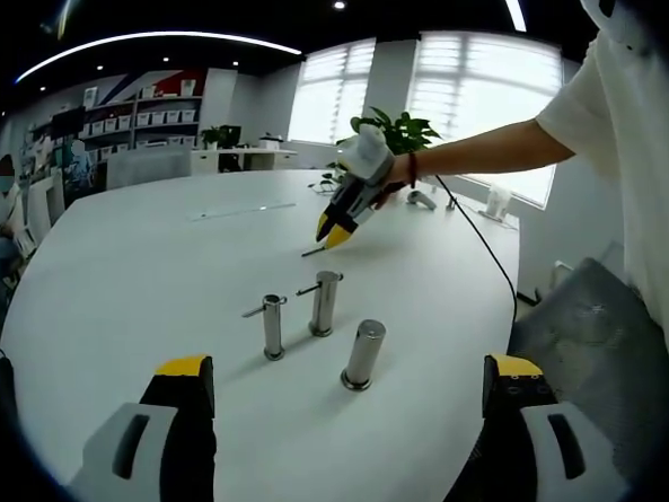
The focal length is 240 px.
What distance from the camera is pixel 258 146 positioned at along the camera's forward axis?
12.214 ft

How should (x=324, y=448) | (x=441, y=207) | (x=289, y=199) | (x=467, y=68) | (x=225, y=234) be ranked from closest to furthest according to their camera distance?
(x=324, y=448) → (x=225, y=234) → (x=289, y=199) → (x=441, y=207) → (x=467, y=68)

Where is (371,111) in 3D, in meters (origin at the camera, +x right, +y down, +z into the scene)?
(0.454, -1.781, 2.633)

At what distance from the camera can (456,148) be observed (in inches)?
11.81

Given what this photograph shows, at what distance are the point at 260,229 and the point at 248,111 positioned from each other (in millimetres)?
5457

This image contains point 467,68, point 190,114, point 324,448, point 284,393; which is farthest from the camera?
point 190,114

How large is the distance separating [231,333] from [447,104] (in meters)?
2.75

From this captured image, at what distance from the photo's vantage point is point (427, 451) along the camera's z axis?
119 millimetres

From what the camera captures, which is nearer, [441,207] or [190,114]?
[441,207]

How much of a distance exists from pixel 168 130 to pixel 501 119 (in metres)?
5.39

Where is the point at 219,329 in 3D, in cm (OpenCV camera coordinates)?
(-11.5, 7.7, 20.8)

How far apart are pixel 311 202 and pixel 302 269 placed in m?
0.38

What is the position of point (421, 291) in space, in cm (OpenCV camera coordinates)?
(12.7, 5.9, 32.9)

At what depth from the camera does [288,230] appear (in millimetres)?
463

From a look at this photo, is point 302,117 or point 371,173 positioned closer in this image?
point 371,173

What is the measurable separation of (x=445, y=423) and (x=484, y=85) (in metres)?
2.77

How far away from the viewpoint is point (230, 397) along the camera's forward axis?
146 millimetres

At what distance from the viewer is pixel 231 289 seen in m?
0.27

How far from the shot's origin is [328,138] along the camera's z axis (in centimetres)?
333.0

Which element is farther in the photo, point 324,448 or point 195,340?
point 195,340

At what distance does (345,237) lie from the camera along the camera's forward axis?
0.37m

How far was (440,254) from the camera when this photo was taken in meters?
0.47

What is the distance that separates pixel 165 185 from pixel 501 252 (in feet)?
3.82
